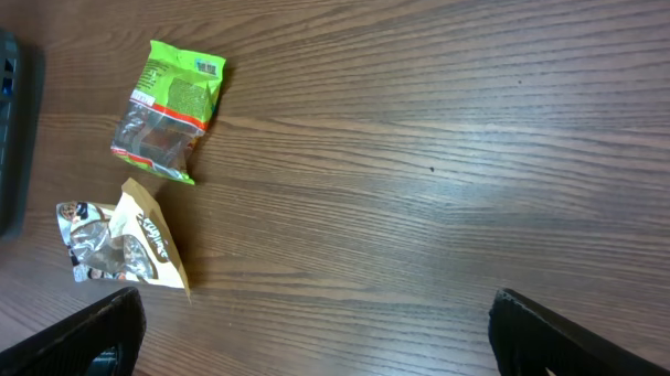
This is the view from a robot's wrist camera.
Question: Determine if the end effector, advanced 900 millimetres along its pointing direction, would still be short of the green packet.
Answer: No

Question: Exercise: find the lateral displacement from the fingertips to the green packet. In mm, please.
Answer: Something like 188 millimetres left.

